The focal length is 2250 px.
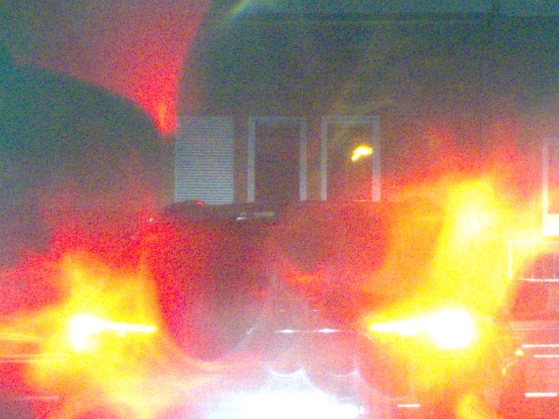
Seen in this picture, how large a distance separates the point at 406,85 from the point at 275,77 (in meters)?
1.78

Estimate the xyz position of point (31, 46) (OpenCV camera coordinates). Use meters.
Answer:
(-3.41, -2.22, 30.90)

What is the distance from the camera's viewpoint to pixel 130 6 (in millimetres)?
30578

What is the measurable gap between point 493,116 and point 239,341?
22.4 metres

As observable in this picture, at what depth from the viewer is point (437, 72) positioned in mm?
30464

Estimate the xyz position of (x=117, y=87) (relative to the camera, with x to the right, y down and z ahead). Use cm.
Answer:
(-221, -165, 3066)

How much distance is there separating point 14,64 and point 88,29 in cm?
113

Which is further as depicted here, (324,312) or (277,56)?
(277,56)

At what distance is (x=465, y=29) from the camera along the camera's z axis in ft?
99.8

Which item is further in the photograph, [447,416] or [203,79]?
[203,79]

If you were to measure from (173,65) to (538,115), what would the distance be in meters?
4.99

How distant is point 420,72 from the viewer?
30.4 m

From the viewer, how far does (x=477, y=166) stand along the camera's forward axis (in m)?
30.4

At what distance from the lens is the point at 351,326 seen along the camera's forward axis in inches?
328

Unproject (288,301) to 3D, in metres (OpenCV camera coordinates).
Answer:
(0.03, 0.34, 8.36)

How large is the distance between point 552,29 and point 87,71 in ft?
20.7

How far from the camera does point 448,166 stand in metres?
30.4

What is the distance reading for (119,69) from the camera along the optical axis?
101 ft

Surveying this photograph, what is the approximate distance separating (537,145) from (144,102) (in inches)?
211

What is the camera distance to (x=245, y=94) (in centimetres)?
3059
